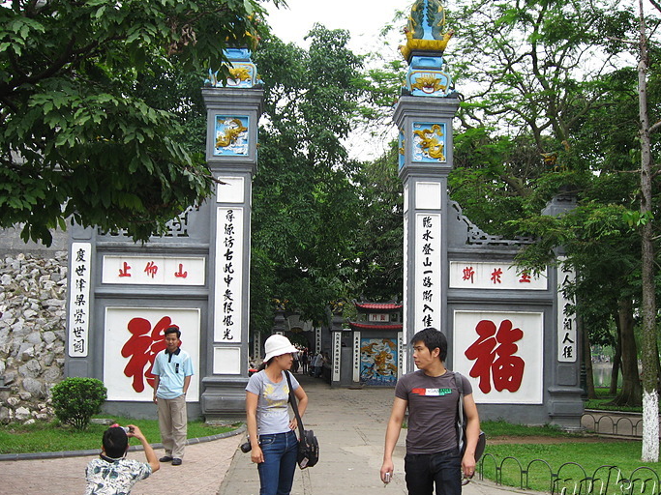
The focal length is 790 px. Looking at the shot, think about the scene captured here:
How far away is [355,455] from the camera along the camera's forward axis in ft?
31.7

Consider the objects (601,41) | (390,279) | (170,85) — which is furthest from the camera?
(390,279)

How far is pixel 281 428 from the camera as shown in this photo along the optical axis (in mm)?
5287

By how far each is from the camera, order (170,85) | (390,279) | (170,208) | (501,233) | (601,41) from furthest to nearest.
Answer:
(390,279)
(170,85)
(501,233)
(601,41)
(170,208)

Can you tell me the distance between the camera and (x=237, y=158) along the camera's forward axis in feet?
41.9

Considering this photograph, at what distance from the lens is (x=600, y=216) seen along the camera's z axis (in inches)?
391

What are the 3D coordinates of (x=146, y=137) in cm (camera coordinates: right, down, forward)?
(-137, -82, 587)

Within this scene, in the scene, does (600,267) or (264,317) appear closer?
(600,267)

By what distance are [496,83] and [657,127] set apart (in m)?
8.55

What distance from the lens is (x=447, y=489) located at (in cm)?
468

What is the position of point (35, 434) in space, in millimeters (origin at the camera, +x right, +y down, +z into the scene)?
(-3951, 2507, 10555)

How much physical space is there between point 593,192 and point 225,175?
5.88 meters

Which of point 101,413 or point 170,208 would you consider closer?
point 170,208

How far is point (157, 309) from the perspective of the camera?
12.4m

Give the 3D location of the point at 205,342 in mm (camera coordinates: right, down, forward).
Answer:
(-1986, 1517, 12520)

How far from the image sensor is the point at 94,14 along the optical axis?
5.61 m

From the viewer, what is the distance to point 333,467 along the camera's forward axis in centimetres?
879

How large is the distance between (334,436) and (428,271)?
10.0ft

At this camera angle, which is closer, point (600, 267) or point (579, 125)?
point (600, 267)

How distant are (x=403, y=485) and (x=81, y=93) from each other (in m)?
4.76

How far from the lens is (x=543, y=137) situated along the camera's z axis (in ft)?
67.0

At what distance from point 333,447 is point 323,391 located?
13970 millimetres

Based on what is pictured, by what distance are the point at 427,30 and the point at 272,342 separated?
9.20m
